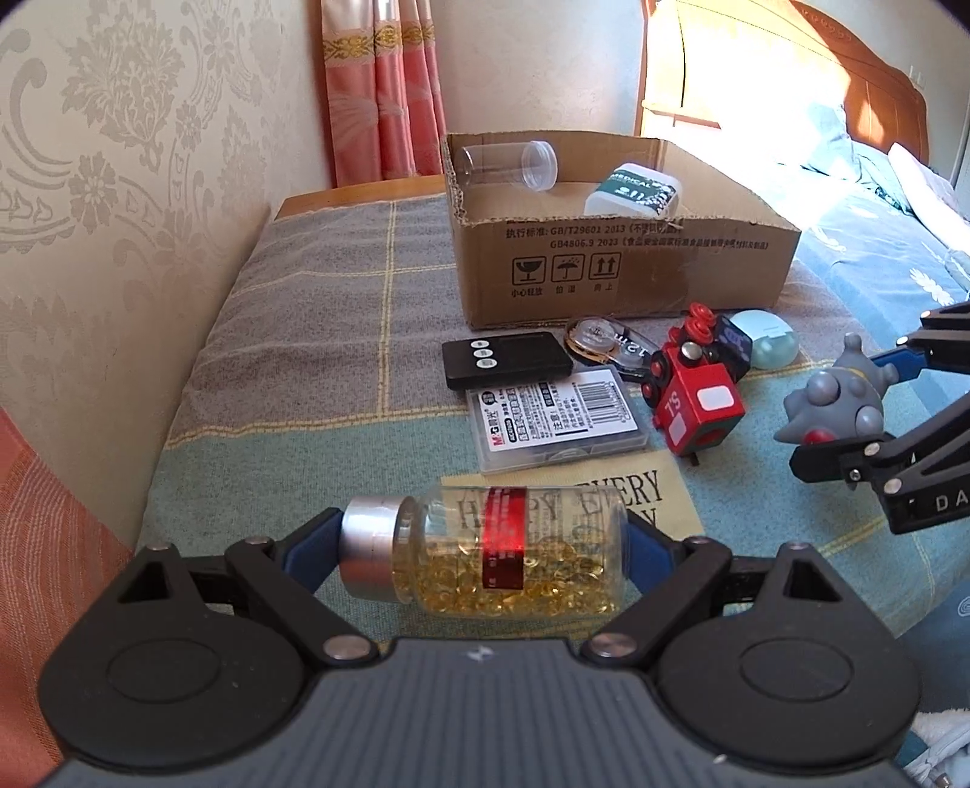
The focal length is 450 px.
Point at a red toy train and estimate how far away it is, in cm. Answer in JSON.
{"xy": [689, 390], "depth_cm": 18.9}
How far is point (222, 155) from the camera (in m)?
0.330
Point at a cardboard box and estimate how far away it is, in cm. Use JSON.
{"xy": [533, 261], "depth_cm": 25.3}
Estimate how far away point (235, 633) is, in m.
0.055
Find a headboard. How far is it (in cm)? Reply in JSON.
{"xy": [702, 56], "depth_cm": 97.5}
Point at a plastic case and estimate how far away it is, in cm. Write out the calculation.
Position in the image: (584, 414)
Opposite edges: (472, 431), (634, 405)
Size in the image = √((634 − 472)² + (431 − 405)²) = 164 px
Real size ≈ 8.7 cm
Distance from the camera = focal length × real size ÷ size in the image = 450 × 8.7 ÷ 164 = 23.9 cm
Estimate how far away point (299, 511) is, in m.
0.204
